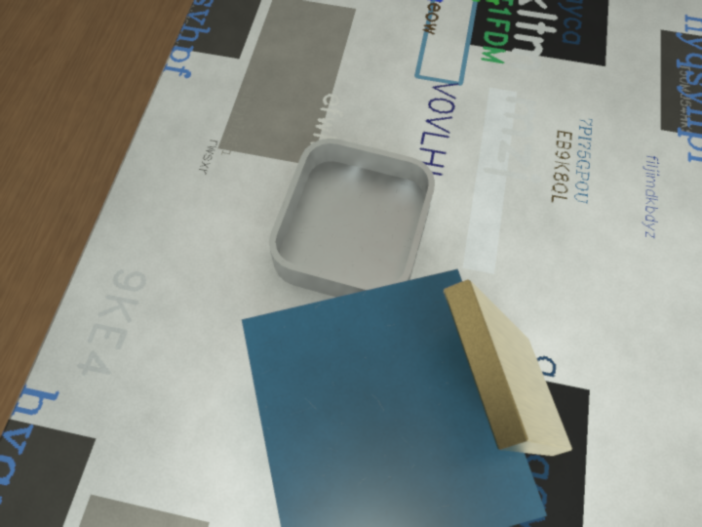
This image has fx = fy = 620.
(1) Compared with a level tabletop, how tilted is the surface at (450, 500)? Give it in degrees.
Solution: 0 degrees
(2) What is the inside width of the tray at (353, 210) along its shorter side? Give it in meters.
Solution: 0.054 m
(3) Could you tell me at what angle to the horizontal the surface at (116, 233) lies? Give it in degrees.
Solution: 0 degrees
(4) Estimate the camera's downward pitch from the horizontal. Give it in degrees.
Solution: 65 degrees
